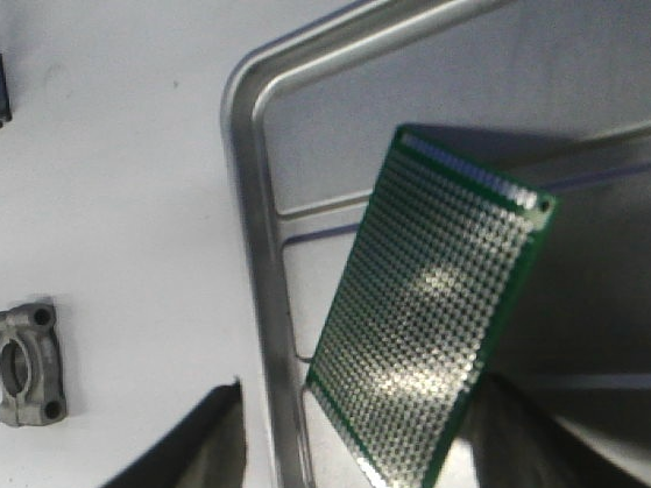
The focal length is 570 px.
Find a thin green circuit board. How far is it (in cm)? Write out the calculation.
Position in the image: (450, 235)
Edge pixels: (353, 452), (478, 165)
Size in the image = √((478 − 353)² + (452 − 165)²) = 313 px
Physical size ≈ 7.1 cm
Depth = focal length × physical size ÷ size in the image = 570 × 7.1 ÷ 313 = 12.9 cm
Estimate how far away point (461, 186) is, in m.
0.117
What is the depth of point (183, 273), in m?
0.206
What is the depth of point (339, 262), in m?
0.163
